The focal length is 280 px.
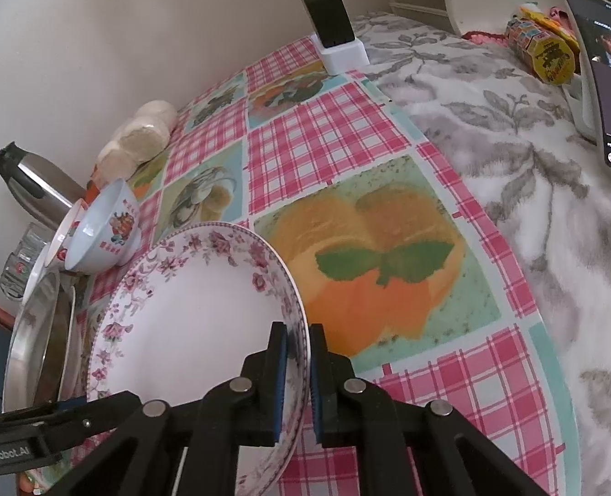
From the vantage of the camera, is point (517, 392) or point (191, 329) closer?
point (517, 392)

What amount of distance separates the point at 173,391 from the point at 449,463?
154mm

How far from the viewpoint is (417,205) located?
0.474 feet

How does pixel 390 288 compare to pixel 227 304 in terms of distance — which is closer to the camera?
pixel 390 288

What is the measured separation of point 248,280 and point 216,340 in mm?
39

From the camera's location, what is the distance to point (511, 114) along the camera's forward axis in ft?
0.473

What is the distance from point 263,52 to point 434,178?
498mm

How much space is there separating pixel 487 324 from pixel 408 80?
0.714 ft

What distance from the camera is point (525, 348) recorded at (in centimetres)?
8.5

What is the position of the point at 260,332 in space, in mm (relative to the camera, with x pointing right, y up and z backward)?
(-22, -42, -134)

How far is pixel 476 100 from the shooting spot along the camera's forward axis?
16.5cm

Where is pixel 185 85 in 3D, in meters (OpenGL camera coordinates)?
(-0.249, 0.350, -0.482)

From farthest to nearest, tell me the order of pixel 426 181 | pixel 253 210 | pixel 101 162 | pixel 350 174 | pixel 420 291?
pixel 101 162
pixel 253 210
pixel 350 174
pixel 426 181
pixel 420 291

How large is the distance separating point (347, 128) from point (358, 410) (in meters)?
0.197

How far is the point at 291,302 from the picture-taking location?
119 mm

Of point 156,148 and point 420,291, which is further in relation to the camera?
point 156,148

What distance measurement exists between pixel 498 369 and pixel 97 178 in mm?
608

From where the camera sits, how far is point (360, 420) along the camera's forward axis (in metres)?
0.064

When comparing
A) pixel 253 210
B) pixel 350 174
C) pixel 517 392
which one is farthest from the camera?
pixel 253 210

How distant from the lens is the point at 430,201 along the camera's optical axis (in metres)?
0.142

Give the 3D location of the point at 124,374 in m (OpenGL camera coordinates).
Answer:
(-0.134, -0.094, -0.160)

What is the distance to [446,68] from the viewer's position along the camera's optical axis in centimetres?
20.1

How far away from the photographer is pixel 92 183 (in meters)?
0.414
